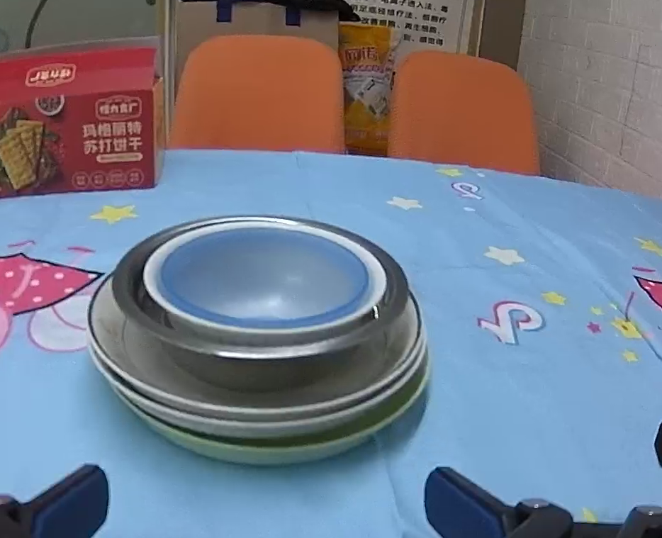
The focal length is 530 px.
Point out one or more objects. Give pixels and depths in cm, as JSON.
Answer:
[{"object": "red cracker box", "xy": [56, 127], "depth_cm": 47.8}, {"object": "green plate", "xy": [258, 449], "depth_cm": 20.4}, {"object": "steel bowl", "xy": [258, 364], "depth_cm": 20.4}, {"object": "blue-and-white bowl", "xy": [258, 283], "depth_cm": 28.4}, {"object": "blue cartoon tablecloth", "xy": [506, 325], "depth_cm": 35.2}]

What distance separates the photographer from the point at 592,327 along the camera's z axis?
1.197 feet

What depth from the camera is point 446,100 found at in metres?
1.124

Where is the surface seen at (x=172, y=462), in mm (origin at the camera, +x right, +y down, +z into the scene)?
(-69, 84, 213)

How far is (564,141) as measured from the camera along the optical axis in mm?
1269

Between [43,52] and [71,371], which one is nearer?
[71,371]

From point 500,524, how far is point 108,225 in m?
0.426

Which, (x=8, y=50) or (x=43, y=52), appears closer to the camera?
(x=43, y=52)

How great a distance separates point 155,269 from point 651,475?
11.00 inches

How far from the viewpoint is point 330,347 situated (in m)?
0.210

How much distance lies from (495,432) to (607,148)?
42.04 inches

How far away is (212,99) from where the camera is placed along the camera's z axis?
104.9 cm

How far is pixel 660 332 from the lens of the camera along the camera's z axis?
36.6 centimetres

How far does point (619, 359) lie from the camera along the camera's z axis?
331 mm

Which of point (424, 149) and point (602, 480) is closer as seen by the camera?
point (602, 480)

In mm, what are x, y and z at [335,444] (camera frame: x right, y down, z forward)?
(3, 74, 216)

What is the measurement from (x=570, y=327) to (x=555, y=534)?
317mm

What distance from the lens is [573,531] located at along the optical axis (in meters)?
0.082
